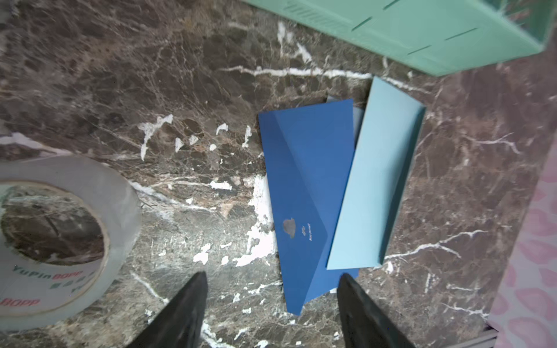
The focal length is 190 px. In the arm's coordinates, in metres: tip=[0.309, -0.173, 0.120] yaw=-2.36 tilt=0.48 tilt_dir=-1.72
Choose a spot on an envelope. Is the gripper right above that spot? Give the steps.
Envelope: at (308, 134)
Spot straight below the gripper: (230, 207)
Offset right in the image ~ 0.082 m
Offset up in the image ~ 0.066 m
Image right, in the arm's axes = (cos(yaw), sin(yaw)) = (cos(-2.36), sin(-2.36)) = (-0.710, -0.704)
Image up, in the arm's axes = (-sin(yaw), cos(yaw)) = (0.704, -0.710)
Move = offset right * image right + offset up * image up = 0.082 * (-0.710, -0.704) + 0.066 * (0.704, -0.710) = (-0.012, -0.105) m
Goal = tip + move = (0.309, -0.173) + (-0.012, -0.105) = (0.297, -0.278) m
Distance to move = sqrt((-0.012)**2 + (-0.105)**2) = 0.106 m
Lined up (within 0.02 m)? 0.106 >= 0.02, so no
